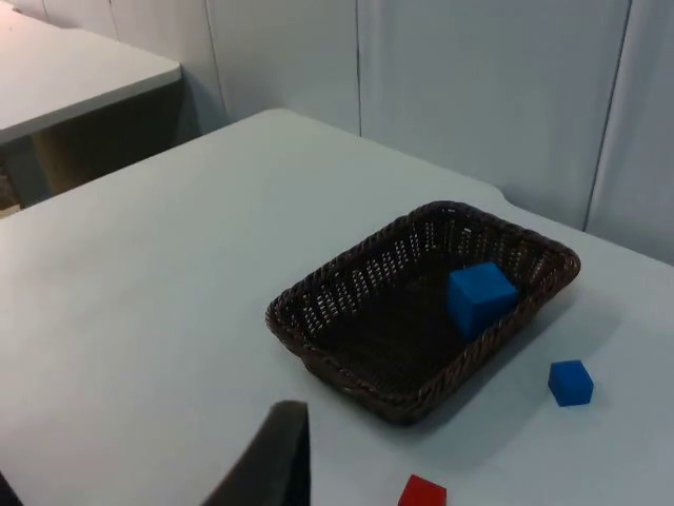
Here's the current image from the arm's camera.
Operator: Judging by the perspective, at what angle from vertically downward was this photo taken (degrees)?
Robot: 55
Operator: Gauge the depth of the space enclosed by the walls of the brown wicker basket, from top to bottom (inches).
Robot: 2.3
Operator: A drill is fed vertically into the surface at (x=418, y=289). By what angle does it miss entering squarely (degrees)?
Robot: 1
